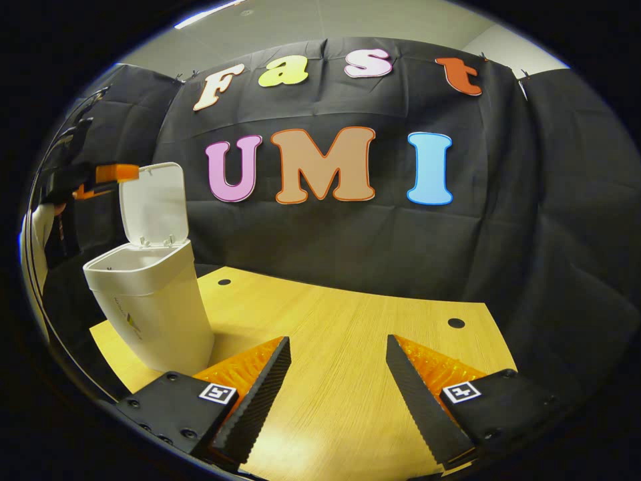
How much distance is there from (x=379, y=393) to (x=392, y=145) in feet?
2.386

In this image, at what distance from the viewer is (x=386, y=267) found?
688mm

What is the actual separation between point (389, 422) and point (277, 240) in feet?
2.269

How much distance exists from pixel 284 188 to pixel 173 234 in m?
0.425

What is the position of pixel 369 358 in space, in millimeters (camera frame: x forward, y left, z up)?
(375, -97, -267)

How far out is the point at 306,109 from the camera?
0.646 m

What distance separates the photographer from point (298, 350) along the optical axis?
40.5 cm

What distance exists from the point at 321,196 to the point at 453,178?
0.427 meters

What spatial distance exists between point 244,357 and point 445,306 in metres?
0.633

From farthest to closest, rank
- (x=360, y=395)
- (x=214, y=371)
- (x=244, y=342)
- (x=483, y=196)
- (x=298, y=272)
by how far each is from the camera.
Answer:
1. (x=298, y=272)
2. (x=483, y=196)
3. (x=244, y=342)
4. (x=360, y=395)
5. (x=214, y=371)

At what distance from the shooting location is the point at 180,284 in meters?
0.315

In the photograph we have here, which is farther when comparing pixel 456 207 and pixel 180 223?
pixel 456 207

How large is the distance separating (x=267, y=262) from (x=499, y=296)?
2.932 ft

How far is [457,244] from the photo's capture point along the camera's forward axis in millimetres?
606

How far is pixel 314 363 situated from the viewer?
0.367m

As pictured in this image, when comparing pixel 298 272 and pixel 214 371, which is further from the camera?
pixel 298 272

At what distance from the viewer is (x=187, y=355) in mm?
282

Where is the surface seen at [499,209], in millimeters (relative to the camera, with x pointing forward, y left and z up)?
(541, -579, 137)

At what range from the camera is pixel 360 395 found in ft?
0.910

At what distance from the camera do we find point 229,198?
0.783 metres

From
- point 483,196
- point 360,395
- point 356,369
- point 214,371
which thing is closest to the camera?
point 214,371

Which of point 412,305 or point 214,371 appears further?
point 412,305

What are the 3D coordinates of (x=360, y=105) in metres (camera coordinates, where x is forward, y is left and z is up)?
(0.599, -0.120, 0.517)
